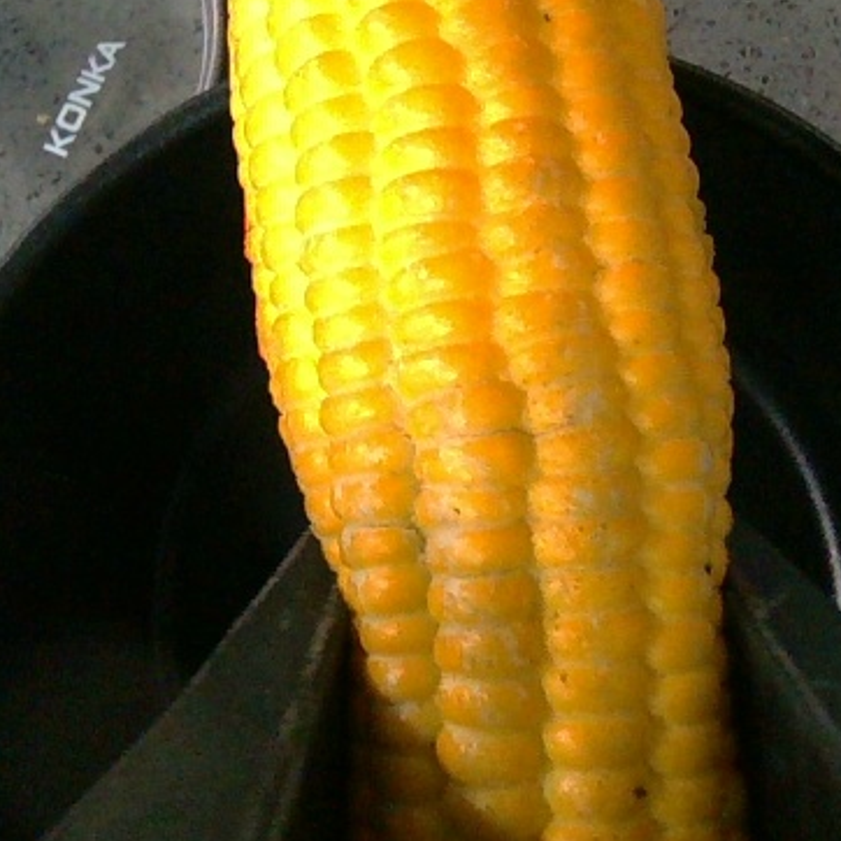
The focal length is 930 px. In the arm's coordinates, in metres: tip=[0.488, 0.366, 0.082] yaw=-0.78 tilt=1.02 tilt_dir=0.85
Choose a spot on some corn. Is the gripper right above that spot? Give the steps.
Corn: pixel (482, 252)
Where the gripper would land: (516, 506)
Error right in the image ~ -0.002 m
Error up in the image ~ 0.012 m
Image right, in the arm's axes = (cos(yaw), sin(yaw)) = (cos(-0.78), sin(-0.78)) = (0.711, -0.703)
Image up, in the arm's axes = (-sin(yaw), cos(yaw)) = (0.703, 0.711)
Move = error right * image right + error up * image up = -0.002 * (0.711, -0.703) + 0.012 * (0.703, 0.711) = (0.007, 0.010) m
New position = tip + move = (0.488, 0.366) + (0.007, 0.010) = (0.495, 0.376) m
Length of the move = sqrt(0.007**2 + 0.010**2) = 0.012 m
Lined up (within 0.02 m)? 0.012 < 0.02, so yes
